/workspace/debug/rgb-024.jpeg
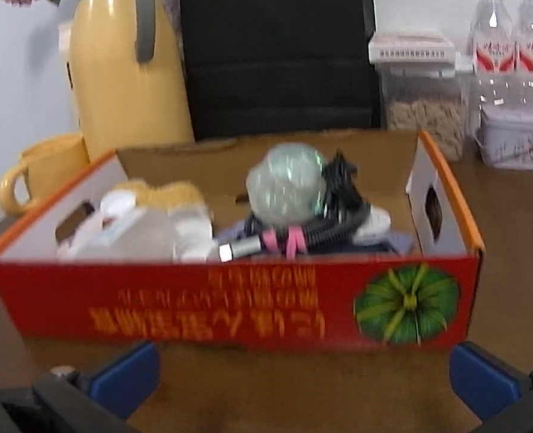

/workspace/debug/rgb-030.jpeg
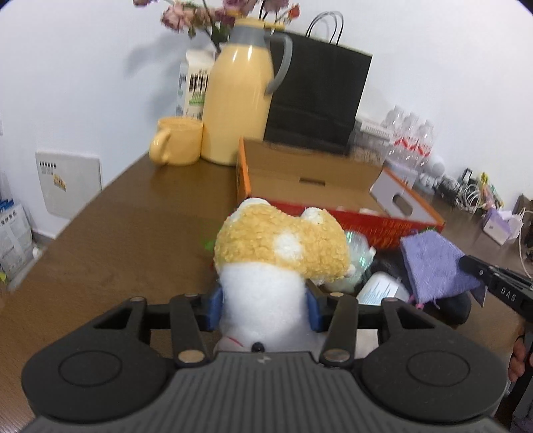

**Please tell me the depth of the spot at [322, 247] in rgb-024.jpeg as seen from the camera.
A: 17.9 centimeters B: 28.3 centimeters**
B

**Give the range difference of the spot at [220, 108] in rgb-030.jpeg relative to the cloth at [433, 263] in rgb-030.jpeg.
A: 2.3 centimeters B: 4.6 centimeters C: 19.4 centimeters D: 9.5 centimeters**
C

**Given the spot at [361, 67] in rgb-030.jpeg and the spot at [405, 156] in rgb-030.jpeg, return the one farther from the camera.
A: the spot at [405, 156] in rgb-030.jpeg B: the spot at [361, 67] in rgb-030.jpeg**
A

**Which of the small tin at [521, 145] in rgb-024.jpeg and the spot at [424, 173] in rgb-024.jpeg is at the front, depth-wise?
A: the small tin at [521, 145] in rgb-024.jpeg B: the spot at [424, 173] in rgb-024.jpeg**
B

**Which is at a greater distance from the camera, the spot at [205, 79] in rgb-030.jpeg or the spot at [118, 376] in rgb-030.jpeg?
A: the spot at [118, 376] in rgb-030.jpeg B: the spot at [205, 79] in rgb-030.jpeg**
B

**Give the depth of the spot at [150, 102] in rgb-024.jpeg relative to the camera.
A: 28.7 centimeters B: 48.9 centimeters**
B

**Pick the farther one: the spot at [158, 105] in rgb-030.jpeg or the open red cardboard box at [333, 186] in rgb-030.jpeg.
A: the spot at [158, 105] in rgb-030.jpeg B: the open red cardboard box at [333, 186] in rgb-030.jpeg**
A

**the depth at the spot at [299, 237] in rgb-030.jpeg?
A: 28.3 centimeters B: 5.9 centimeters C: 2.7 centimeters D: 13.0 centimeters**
D

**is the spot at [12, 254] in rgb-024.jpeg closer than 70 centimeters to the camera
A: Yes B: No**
A

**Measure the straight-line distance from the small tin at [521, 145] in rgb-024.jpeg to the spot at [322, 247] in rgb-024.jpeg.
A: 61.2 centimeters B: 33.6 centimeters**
B

